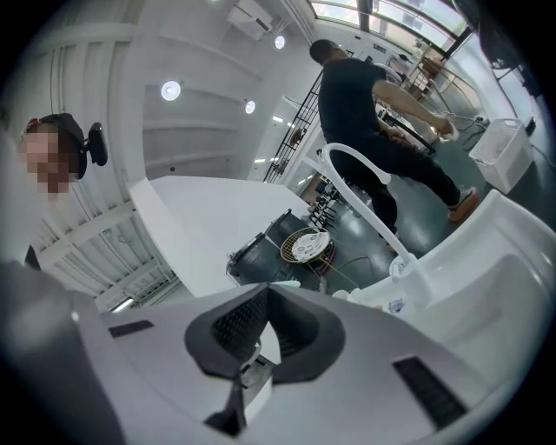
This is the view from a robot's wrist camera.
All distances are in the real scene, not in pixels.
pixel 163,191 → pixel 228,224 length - 1.58 m
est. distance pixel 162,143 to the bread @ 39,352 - no bread visible
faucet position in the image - 355,202
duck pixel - not in view
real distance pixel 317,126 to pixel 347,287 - 5.76 m
